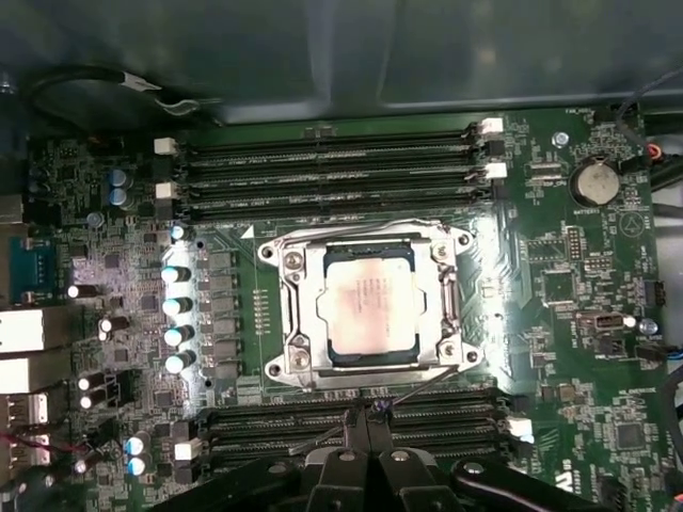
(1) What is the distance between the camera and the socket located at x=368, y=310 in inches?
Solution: 7.7
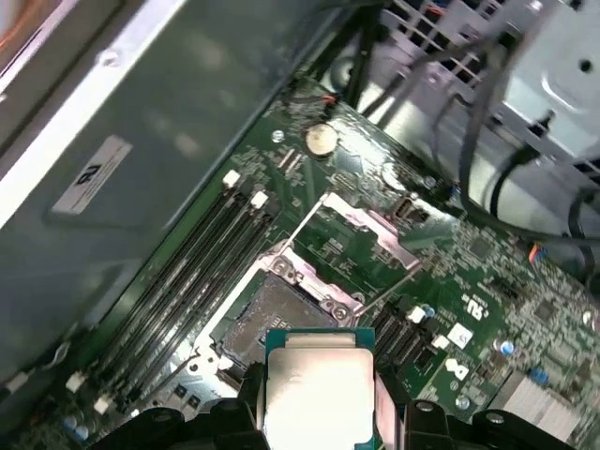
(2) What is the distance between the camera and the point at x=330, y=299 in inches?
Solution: 8.9
